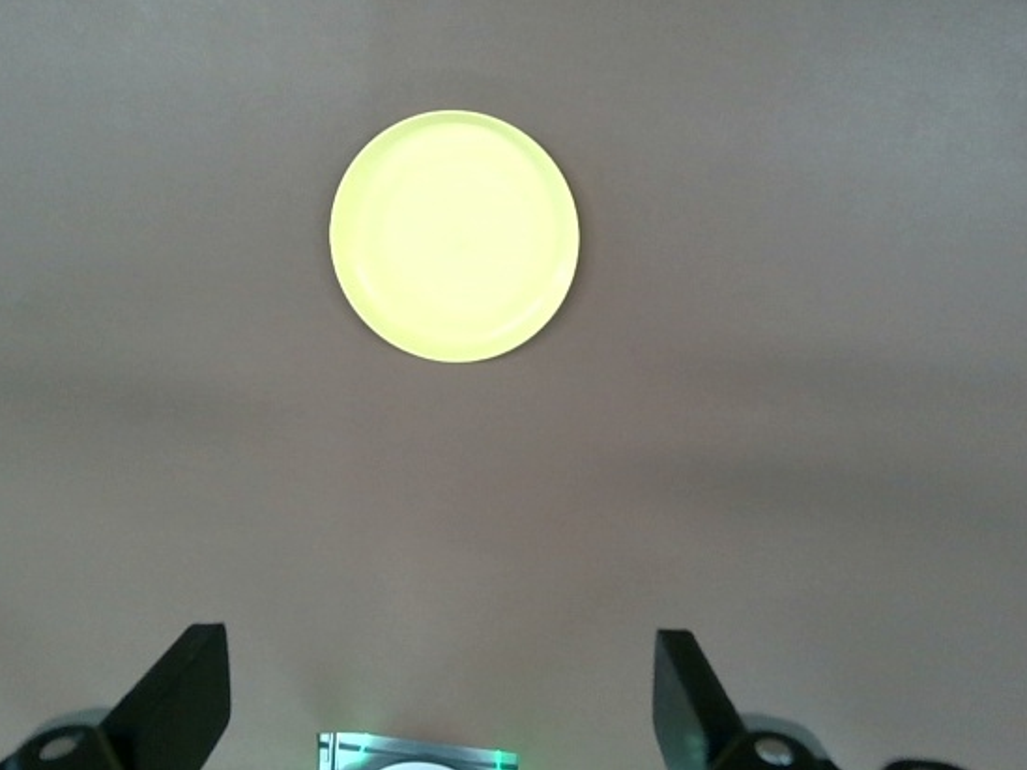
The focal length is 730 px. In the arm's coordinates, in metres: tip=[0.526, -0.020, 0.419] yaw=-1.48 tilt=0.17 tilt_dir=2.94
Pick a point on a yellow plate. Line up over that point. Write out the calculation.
Yellow plate: at (451, 221)
Going straight down, the gripper lands at: (502, 314)
Offset right in the image ≈ -0.038 m
Offset up in the image ≈ 0.071 m
Image right, in the arm's axes = (cos(yaw), sin(yaw)) = (cos(-1.48), sin(-1.48)) = (0.091, -0.996)
Image up, in the arm's axes = (-sin(yaw), cos(yaw)) = (0.996, 0.091)
Move = offset right × image right + offset up × image up = -0.038 × (0.091, -0.996) + 0.071 × (0.996, 0.091) = (0.067, 0.044) m
Target = tip + move = (0.526, -0.020) + (0.067, 0.044) = (0.593, 0.024) m
Length of the move = √(0.067² + 0.044²) = 0.080 m
Already lined up (within 0.02 m)? 0.080 ≥ 0.02, so no
